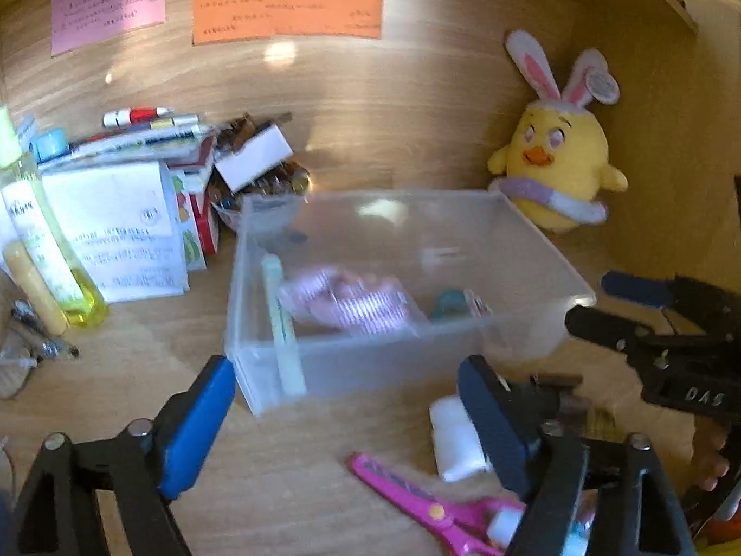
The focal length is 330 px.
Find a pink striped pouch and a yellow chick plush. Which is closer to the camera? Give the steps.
Pink striped pouch: at (347, 300), depth ≈ 16.7 cm
Yellow chick plush: at (555, 165), depth ≈ 33.2 cm
Comparison: 16.7 < 33.2
Closer: pink striped pouch
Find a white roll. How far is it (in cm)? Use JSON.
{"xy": [456, 438], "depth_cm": 17.5}
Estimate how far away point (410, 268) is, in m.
0.329
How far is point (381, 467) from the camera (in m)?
0.181
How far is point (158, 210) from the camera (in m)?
0.220
